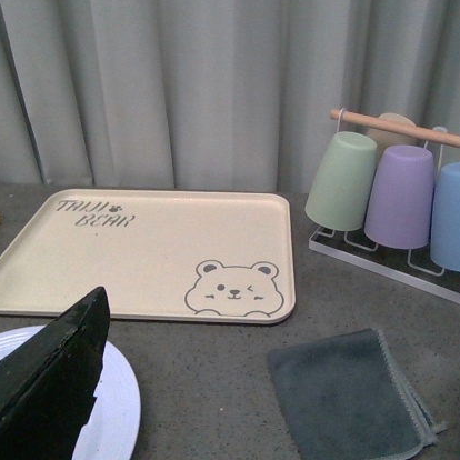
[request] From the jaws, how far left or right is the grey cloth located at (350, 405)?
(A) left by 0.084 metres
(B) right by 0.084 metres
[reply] (B) right by 0.084 metres
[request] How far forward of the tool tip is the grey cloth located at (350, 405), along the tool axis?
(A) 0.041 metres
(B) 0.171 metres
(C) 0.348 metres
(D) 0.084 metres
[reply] (B) 0.171 metres
